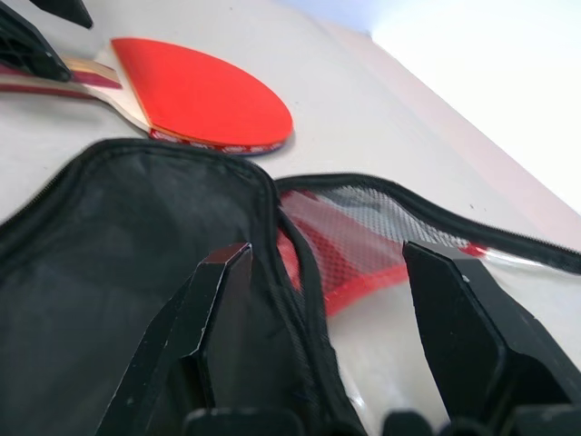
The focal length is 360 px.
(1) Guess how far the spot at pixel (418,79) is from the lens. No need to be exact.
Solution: 27 inches
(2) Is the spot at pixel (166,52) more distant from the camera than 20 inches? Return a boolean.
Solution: false
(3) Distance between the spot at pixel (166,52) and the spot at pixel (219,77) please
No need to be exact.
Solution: 2 inches
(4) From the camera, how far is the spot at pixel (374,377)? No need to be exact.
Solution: 7 inches
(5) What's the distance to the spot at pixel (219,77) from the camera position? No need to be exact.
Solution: 12 inches
